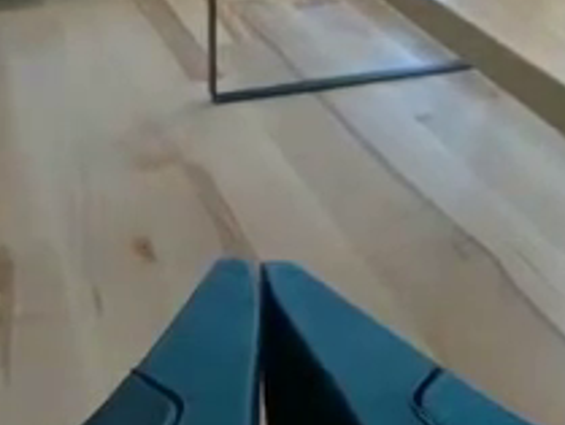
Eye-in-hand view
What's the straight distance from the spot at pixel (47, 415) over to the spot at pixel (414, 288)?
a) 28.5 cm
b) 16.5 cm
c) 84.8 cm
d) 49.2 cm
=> b)
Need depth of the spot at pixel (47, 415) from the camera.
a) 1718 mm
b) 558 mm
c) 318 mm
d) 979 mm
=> c)
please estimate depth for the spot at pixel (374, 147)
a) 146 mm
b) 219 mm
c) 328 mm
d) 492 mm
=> d)
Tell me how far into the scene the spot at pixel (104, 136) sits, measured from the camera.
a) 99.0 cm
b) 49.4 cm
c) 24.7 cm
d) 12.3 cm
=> b)
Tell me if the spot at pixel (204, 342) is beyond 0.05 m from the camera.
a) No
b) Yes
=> b)
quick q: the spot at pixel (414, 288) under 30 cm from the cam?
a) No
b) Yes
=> a)
